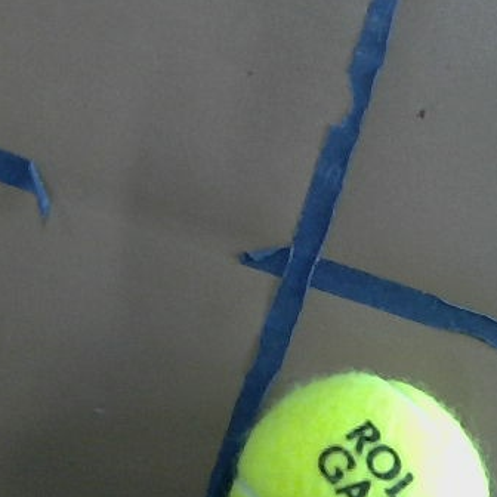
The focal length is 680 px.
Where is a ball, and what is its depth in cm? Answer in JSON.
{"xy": [360, 496], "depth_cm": 16.5}
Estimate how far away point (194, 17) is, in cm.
22.1
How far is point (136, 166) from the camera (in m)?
0.22
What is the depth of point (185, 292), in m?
0.22
